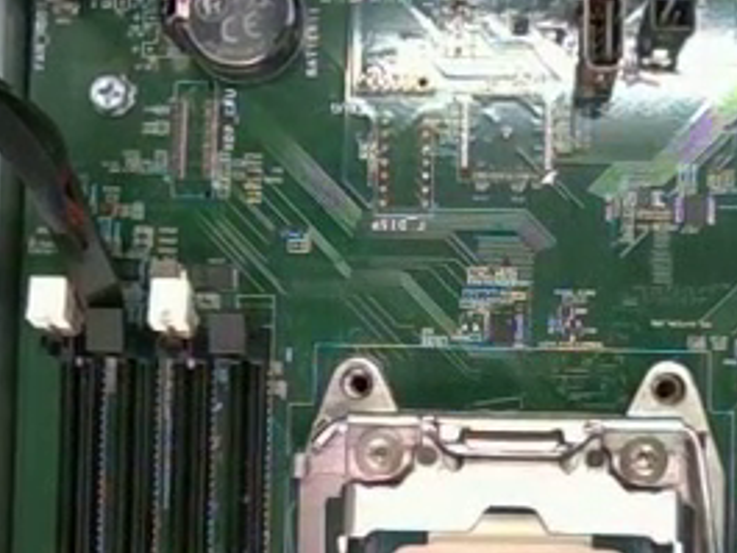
Work out how far the surface at (179, 407) is from the camera's viewpoint. Reply in plain English.
The distance from the camera to the surface at (179, 407) is 0.198 m.
Depth to the surface at (240, 165), please. Reply in plain English.
Seen from the camera, the surface at (240, 165) lies at a depth of 0.207 m.
How far is the surface at (279, 476) to the surface at (54, 496)? Reply in plain English.
As the crow flies, the surface at (279, 476) to the surface at (54, 496) is 0.041 m.
